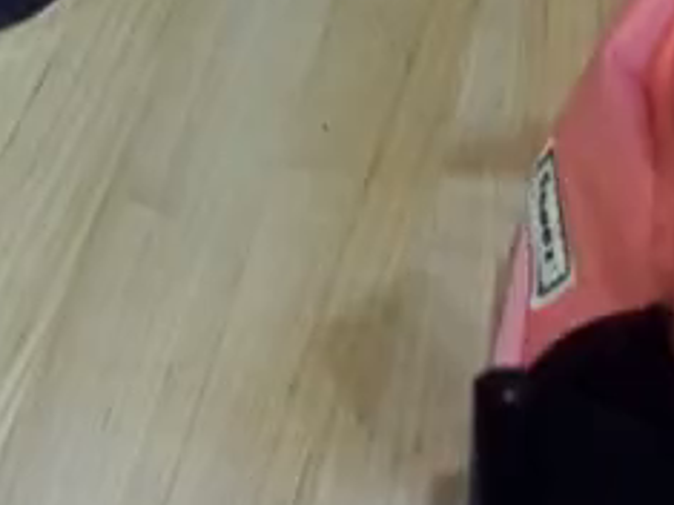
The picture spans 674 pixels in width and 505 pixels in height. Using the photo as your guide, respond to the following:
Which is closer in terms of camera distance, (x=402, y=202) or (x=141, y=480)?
(x=141, y=480)

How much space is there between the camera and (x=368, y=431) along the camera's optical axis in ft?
0.88

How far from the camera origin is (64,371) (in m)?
0.28

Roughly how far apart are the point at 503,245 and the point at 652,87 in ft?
0.30

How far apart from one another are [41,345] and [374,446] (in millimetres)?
94

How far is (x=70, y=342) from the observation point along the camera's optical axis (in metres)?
0.29

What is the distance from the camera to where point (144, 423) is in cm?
27.6

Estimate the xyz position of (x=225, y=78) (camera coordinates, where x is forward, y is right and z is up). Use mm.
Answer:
(320, -33, 52)

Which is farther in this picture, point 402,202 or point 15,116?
point 15,116

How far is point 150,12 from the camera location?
13.14 inches

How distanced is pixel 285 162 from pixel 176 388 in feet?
0.24

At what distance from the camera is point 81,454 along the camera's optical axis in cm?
27.4

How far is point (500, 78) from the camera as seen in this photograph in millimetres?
309

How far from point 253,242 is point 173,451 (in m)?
0.06

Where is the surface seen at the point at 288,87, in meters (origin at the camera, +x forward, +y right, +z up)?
(0.316, -0.014, 0.049)

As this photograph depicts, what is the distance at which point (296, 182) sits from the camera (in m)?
0.30

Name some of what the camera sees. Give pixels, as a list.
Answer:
- small white label (546,228)

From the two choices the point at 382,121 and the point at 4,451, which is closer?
the point at 4,451
